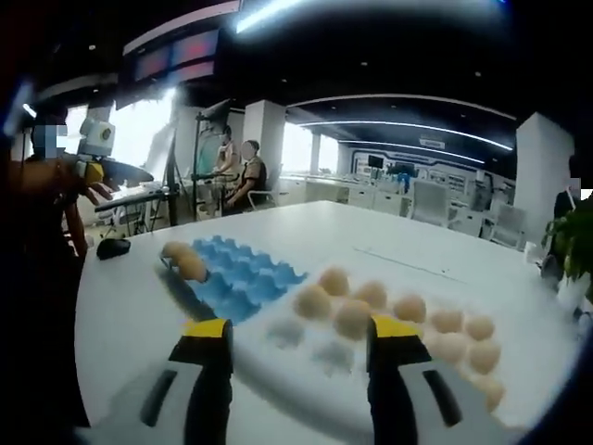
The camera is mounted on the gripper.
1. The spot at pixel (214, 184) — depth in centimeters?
approximately 204 cm
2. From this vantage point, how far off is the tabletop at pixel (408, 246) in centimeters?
approximately 50 cm
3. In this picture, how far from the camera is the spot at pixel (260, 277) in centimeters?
approximately 25 cm
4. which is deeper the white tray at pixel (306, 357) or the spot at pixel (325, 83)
the spot at pixel (325, 83)
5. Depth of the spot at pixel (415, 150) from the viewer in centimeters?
approximately 553 cm
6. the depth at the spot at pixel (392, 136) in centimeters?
approximately 531 cm
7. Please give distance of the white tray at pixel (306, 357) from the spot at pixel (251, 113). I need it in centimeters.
approximately 488 cm
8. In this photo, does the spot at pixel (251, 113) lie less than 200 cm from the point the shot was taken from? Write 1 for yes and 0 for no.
0
